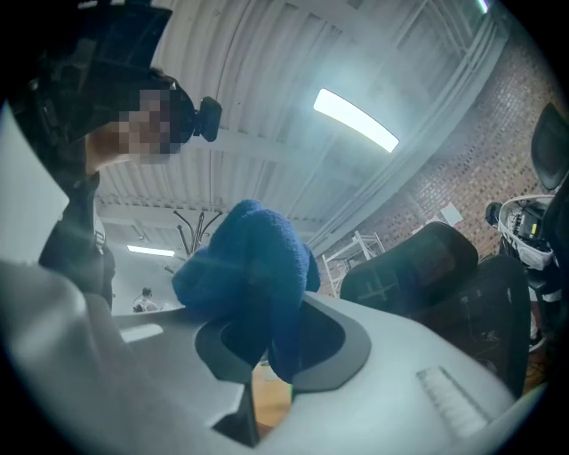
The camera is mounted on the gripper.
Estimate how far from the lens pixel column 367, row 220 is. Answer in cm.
248.3 centimetres, roughly.

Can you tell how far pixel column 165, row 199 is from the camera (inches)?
I'd estimate 76.8 inches.

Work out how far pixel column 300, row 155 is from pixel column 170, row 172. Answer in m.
Roughly 1.958 metres in a straight line.

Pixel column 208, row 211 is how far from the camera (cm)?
Pixel column 208, row 211 sits about 246.9 centimetres away.

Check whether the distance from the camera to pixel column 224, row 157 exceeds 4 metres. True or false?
false

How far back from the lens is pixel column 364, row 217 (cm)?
Depth: 251.3 centimetres.

